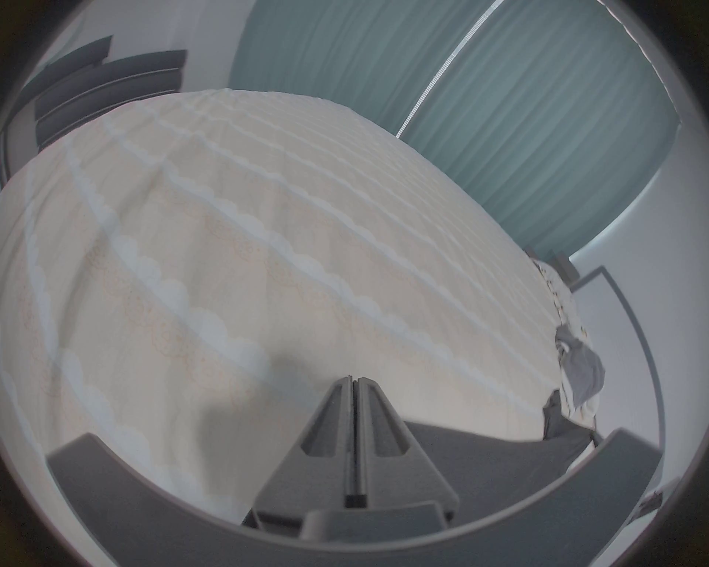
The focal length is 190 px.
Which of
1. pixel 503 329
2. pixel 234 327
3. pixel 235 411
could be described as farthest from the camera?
pixel 503 329

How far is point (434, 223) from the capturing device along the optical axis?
0.318 m

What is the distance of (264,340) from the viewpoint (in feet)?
0.335

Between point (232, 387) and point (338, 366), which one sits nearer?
point (232, 387)

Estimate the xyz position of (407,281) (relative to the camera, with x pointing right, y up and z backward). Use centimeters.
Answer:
(5.5, 0.2, -19.2)

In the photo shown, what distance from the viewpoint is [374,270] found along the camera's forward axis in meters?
0.177

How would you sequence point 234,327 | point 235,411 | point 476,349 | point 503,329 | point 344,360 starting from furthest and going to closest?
point 503,329
point 476,349
point 344,360
point 234,327
point 235,411

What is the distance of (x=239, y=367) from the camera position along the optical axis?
88mm

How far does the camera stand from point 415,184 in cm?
41.3

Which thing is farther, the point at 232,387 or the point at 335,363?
the point at 335,363

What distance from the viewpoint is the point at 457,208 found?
1.622 ft

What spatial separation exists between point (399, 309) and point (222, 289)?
0.137 metres

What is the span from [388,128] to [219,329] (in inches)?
59.05

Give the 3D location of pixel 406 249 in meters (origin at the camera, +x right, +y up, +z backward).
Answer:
(0.064, 0.041, -0.224)

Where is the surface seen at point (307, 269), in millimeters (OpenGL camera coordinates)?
(-34, 11, -142)

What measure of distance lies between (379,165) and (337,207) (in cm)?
23.8

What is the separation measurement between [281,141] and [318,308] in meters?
0.275

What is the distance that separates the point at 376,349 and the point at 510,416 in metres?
0.213

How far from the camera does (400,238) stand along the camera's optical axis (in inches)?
9.06

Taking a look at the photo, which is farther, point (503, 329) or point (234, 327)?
point (503, 329)

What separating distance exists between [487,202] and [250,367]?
1.637 meters

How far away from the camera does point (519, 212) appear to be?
112.0 cm

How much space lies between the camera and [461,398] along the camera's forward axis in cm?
14.4
